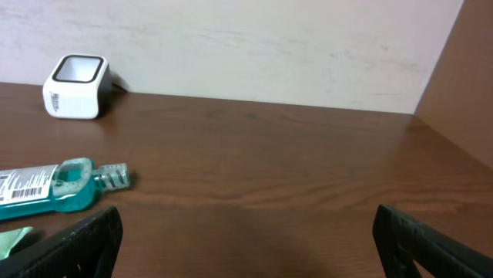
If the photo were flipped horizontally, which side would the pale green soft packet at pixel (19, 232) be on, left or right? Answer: right
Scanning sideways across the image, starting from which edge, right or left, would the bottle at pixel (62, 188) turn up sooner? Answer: left
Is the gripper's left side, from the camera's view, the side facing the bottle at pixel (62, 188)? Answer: yes
